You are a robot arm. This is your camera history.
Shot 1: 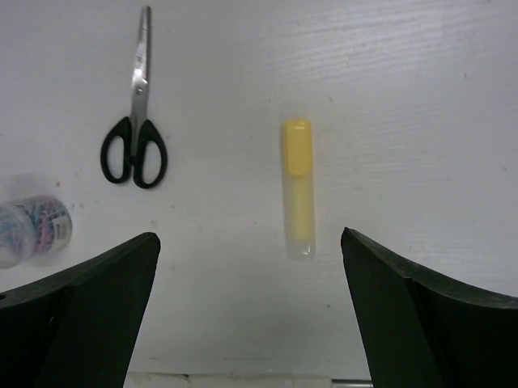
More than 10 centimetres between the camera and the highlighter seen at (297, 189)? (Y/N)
Y.
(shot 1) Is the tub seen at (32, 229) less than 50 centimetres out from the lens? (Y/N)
Y.
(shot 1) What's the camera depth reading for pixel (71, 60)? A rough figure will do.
29 centimetres, roughly.
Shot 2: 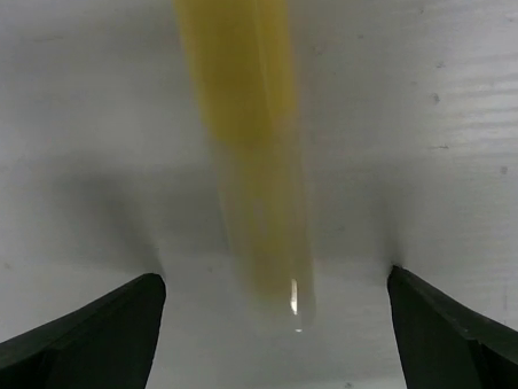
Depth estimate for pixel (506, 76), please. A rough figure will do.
Approximately 11 centimetres.
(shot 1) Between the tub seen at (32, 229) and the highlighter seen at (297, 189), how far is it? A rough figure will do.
Straight line: 24 centimetres.
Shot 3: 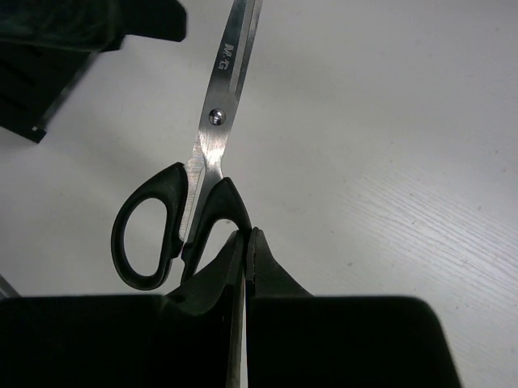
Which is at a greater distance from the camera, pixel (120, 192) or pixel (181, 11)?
Pixel (120, 192), by depth.
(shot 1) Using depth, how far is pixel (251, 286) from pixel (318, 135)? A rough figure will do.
Best guess: 15 centimetres.
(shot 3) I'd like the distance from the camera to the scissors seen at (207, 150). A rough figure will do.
Its depth is about 14 centimetres.
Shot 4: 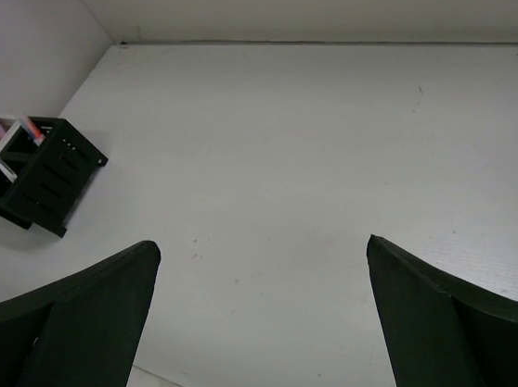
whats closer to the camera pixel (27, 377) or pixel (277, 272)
Should be pixel (27, 377).
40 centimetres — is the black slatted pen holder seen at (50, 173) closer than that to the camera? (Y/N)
N.
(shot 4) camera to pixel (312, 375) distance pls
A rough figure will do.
Looks like 46 centimetres.
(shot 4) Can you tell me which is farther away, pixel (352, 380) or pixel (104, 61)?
Pixel (104, 61) is more distant.
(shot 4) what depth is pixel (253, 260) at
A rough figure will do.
Looks like 57 centimetres.
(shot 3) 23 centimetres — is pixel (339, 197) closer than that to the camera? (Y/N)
N.
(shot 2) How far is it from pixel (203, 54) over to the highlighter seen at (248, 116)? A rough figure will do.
Somewhere around 2 centimetres.
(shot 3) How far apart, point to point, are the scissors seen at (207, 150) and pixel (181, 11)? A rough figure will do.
About 7 centimetres.
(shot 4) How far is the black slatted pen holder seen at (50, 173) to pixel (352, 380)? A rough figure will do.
60 centimetres
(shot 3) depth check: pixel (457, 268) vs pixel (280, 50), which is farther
Pixel (280, 50), I'd say.
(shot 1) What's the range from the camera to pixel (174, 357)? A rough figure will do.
Approximately 32 centimetres.
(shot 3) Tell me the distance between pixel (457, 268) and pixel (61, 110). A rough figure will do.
I get 50 centimetres.
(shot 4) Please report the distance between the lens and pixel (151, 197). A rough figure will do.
70 centimetres or so.
